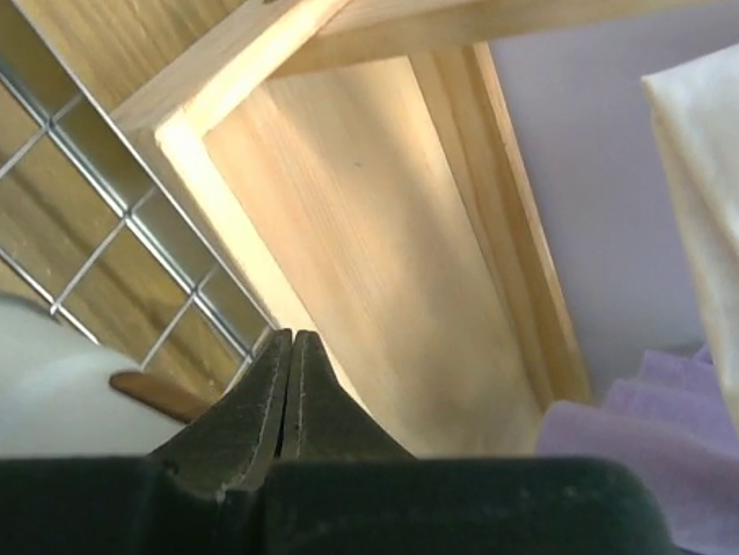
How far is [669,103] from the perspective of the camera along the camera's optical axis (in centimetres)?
30.1

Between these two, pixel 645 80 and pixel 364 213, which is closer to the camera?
pixel 645 80

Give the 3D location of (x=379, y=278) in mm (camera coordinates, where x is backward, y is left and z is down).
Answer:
(-396, -5, 0)

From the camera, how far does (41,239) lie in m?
0.23

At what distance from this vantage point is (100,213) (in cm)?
24.6

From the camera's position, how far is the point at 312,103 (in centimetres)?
33.7

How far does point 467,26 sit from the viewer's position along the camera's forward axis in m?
0.23

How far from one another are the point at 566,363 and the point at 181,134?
0.44 metres

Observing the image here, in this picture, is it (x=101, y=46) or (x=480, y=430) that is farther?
(x=480, y=430)

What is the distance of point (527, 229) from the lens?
47.0 centimetres

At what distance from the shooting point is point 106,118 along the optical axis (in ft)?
0.80

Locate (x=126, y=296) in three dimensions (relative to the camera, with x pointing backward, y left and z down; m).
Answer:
(-0.258, 0.101, 0.008)

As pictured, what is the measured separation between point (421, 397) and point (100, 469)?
421 mm

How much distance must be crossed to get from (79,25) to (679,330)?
1.538 ft

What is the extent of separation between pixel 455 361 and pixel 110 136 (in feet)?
1.02

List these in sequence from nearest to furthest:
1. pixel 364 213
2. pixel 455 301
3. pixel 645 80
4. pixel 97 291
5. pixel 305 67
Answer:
pixel 97 291
pixel 305 67
pixel 645 80
pixel 364 213
pixel 455 301

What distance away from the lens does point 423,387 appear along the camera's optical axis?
1.464 ft

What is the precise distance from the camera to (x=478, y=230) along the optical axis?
48.9 centimetres

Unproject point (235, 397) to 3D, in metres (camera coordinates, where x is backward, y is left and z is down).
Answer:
(-0.101, 0.021, 0.019)

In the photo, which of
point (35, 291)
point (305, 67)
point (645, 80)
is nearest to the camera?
point (35, 291)

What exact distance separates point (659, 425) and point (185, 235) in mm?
253

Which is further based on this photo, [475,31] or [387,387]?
[387,387]

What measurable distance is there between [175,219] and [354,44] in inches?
4.19
